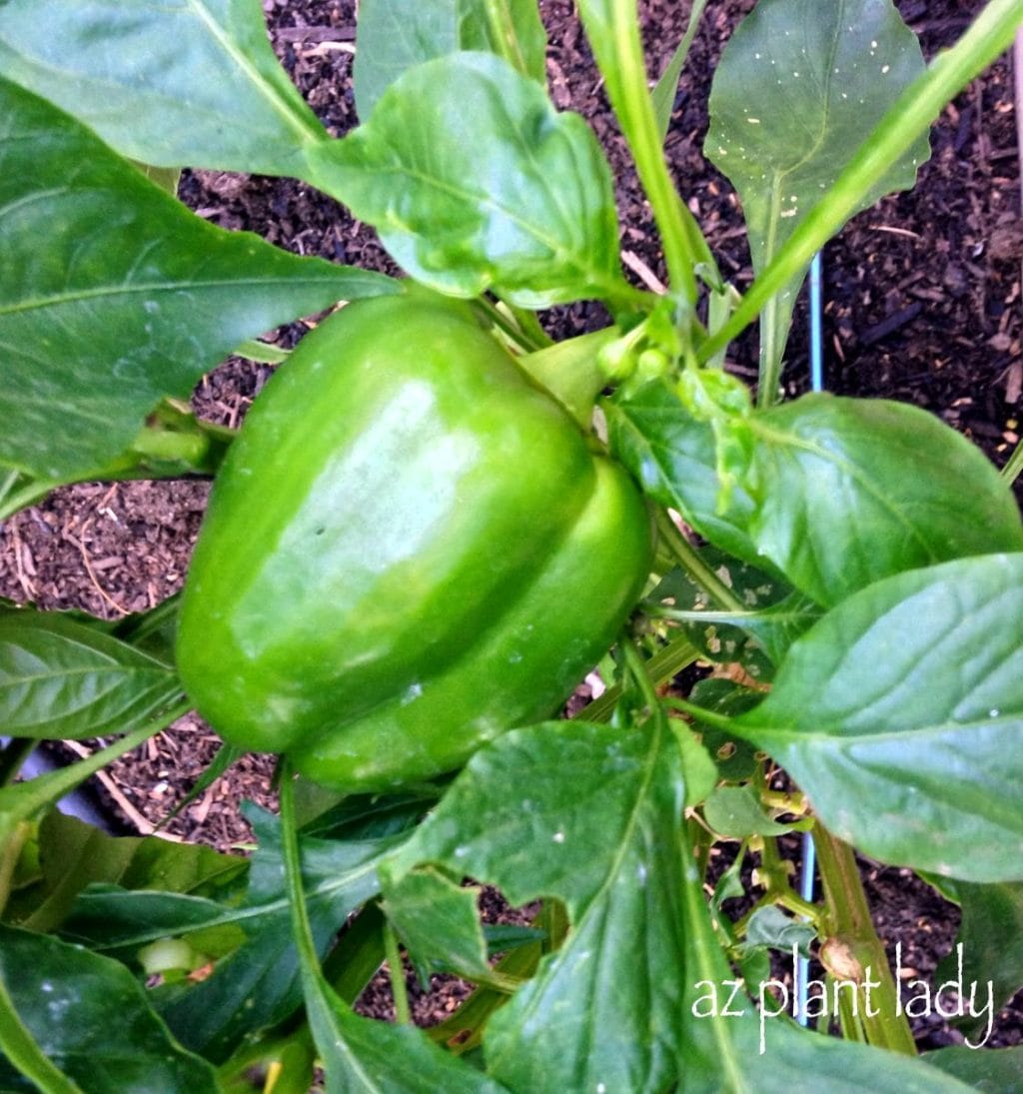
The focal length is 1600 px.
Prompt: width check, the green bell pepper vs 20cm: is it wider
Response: no

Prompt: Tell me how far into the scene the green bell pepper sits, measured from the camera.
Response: 31.0cm

